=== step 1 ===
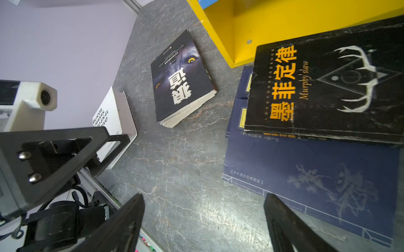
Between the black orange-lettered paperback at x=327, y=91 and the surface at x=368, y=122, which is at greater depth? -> the black orange-lettered paperback at x=327, y=91
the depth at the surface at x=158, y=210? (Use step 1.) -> about 31.5 centimeters
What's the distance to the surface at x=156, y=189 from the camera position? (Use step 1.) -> about 33.5 centimeters
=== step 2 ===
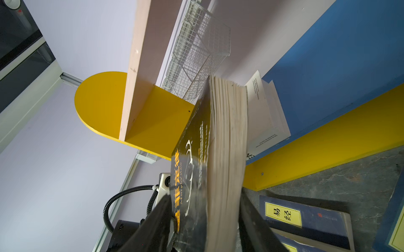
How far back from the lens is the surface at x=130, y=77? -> about 19.0 centimeters
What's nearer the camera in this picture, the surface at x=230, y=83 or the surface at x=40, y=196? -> the surface at x=230, y=83
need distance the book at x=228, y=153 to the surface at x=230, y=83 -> about 3.9 centimeters
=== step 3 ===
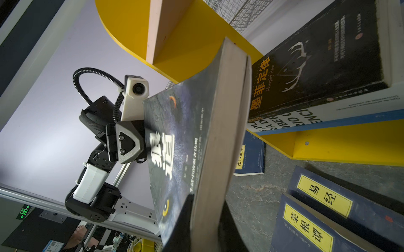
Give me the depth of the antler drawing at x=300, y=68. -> about 21.2 centimeters
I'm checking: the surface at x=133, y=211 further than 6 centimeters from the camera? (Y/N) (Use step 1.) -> Y
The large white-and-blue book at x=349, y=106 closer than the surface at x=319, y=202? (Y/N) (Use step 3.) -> Y
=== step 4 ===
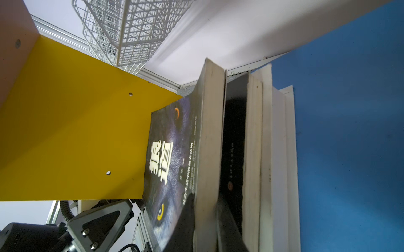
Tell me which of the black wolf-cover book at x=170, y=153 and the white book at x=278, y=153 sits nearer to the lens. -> the white book
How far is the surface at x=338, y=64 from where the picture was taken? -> about 12.5 centimeters
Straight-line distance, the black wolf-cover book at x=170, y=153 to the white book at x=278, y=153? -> about 10.0 centimeters
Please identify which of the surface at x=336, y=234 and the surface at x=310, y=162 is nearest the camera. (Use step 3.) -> the surface at x=336, y=234
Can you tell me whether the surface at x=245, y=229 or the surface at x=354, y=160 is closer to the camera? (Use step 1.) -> the surface at x=354, y=160
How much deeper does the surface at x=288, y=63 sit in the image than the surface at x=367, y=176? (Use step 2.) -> about 7.2 centimeters
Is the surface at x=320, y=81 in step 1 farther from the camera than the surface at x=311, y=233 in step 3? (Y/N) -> N
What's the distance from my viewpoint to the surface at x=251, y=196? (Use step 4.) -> about 9.7 centimeters
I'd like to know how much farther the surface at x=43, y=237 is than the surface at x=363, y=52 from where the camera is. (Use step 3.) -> about 58.3 centimeters
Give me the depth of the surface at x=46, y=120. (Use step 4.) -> about 19.1 centimeters
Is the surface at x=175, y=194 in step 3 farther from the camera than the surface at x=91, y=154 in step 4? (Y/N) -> N
